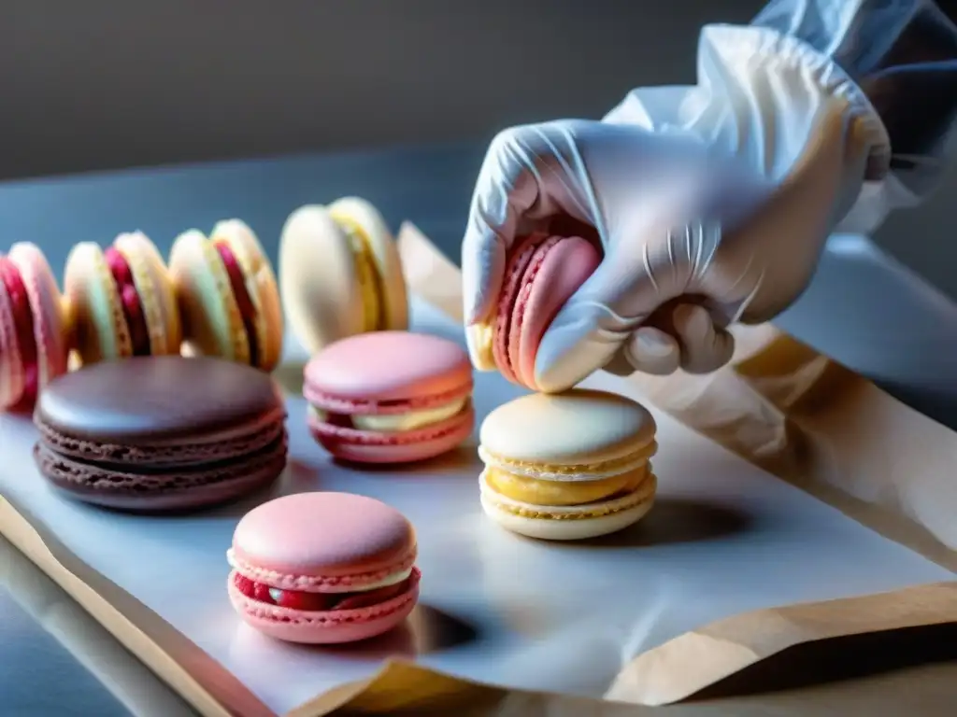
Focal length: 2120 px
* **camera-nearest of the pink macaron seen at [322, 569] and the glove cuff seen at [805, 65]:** The pink macaron
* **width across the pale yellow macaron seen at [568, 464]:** 45 millimetres
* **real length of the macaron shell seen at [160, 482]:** 62 millimetres
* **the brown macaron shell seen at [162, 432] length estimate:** 66 millimetres
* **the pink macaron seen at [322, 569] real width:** 44 millimetres
